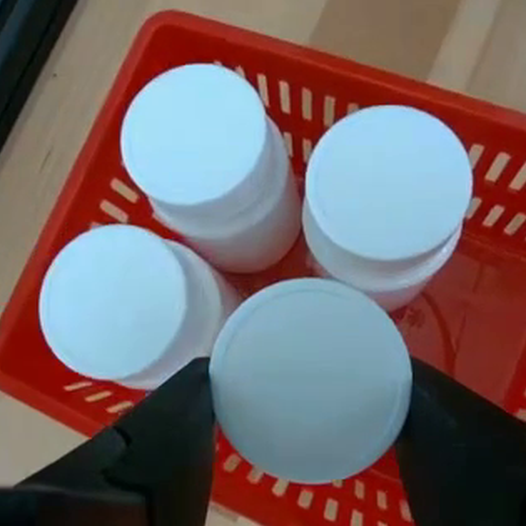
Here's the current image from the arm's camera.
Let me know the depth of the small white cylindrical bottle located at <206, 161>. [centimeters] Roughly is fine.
11 cm
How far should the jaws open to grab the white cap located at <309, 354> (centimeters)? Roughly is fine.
3 cm
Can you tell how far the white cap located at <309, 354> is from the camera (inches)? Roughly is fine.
3 in
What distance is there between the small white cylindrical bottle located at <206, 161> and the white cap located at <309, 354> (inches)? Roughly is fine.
2 in
